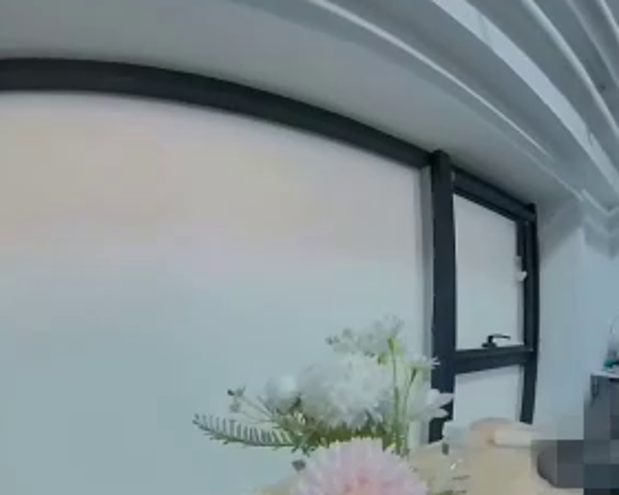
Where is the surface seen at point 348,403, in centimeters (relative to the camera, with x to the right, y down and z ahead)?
(2.8, 10.4, 20.9)

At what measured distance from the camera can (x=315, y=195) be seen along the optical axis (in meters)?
1.145

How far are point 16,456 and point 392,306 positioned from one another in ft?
4.204

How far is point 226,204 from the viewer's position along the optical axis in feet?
3.208

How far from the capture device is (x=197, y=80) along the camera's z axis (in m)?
0.951

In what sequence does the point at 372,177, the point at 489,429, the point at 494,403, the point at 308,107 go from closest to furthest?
1. the point at 489,429
2. the point at 308,107
3. the point at 372,177
4. the point at 494,403

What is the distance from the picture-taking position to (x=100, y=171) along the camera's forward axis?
818 mm

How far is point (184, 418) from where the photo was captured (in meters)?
0.777

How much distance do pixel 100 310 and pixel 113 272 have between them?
10.1cm

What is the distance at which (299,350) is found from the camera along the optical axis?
998mm

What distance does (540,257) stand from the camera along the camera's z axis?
1778 mm

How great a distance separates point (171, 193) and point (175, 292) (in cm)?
27.3

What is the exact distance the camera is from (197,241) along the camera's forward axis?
2.986ft

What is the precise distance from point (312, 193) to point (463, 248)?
2.615 ft

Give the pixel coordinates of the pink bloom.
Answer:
(359, 487)

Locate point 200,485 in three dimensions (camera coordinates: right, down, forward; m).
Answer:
(-0.319, 0.655, 0.748)

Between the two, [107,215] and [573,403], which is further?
[573,403]

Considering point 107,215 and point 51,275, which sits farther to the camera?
point 107,215
